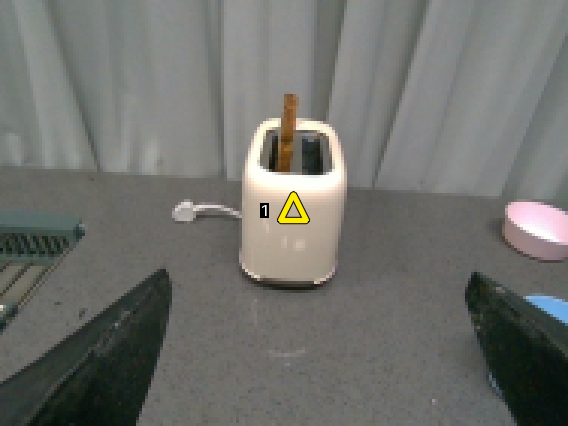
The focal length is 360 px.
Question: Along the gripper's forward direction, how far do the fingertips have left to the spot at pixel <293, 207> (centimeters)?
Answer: 27.7 cm

